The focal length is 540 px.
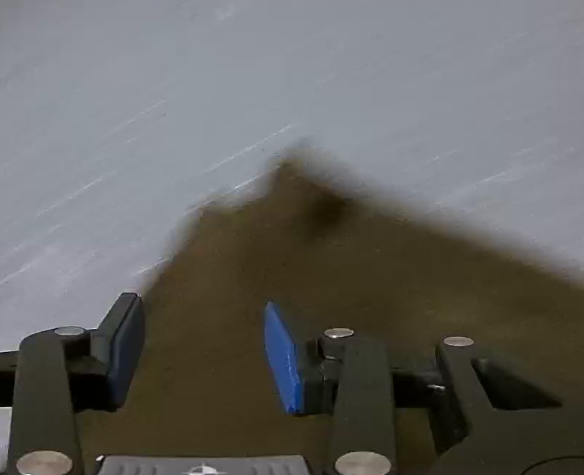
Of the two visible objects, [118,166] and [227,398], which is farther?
[118,166]

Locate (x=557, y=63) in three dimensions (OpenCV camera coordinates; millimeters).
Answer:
(182, -109, 317)

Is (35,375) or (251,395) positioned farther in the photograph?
(251,395)

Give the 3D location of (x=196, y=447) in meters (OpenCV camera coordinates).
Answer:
(-0.047, 0.112, 0.268)

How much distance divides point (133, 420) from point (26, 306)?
165 mm

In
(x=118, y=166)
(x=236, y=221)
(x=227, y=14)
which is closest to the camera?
(x=236, y=221)

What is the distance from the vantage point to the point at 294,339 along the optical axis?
0.11 m

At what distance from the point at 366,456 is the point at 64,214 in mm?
441

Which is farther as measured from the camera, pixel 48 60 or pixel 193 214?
pixel 48 60

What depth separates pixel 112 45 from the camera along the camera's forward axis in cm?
64.1

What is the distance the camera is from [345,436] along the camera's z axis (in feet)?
0.22

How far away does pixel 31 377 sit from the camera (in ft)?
0.25

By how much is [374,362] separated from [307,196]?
26.2cm

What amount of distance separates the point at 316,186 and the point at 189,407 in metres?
0.16

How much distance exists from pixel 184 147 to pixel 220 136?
0.03m

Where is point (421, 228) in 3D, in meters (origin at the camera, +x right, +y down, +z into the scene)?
(0.072, -0.004, 0.296)

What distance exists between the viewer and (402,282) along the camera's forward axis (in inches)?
11.11

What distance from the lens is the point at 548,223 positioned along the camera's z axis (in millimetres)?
262

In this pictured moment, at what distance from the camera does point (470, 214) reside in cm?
28.9

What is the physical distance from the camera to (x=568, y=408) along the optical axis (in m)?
0.07

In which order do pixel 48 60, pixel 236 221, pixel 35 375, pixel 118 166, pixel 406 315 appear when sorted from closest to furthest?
pixel 35 375
pixel 406 315
pixel 236 221
pixel 118 166
pixel 48 60

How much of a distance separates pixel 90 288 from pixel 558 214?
31.6 centimetres

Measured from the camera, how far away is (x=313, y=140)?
38.1 cm
